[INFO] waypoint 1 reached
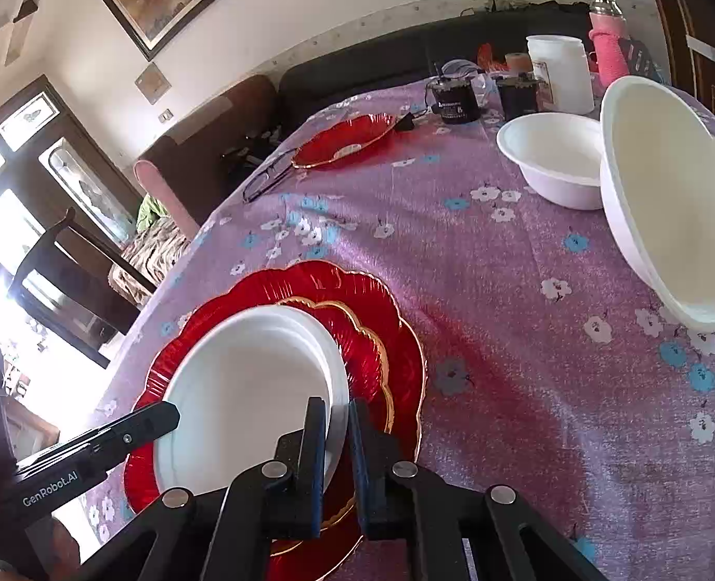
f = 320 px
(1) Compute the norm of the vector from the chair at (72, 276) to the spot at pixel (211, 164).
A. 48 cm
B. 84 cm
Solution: B
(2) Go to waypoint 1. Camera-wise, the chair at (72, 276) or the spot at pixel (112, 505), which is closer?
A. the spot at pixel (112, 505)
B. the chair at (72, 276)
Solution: A
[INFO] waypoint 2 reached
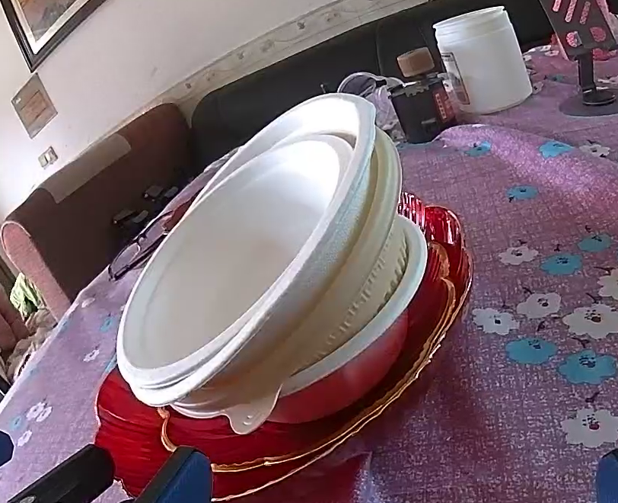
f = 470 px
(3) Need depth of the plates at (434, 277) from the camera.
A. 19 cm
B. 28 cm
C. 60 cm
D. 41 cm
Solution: A
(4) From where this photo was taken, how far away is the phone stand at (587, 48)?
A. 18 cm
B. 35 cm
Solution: B
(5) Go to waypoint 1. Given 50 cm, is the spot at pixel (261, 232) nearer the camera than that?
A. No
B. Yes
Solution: B
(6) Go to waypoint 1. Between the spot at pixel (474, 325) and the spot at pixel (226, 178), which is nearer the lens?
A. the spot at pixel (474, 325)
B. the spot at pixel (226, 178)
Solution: A
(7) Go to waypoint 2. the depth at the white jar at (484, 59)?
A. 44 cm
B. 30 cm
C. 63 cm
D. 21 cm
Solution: A
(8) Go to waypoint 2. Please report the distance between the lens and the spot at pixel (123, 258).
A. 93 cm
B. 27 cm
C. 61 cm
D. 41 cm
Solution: C
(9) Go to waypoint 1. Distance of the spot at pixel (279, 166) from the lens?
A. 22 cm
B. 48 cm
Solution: B
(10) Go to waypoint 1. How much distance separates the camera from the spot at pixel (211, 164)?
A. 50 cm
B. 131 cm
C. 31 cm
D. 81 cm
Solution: B
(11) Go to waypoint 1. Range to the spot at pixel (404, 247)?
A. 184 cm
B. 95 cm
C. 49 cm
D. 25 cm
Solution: D
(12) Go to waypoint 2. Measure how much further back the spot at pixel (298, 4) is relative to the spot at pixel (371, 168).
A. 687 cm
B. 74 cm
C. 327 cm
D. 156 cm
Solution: D
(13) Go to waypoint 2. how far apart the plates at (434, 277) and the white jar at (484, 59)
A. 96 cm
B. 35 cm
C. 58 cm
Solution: B
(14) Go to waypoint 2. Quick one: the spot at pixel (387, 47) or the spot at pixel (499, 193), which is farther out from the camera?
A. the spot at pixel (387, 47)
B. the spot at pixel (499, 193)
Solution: A
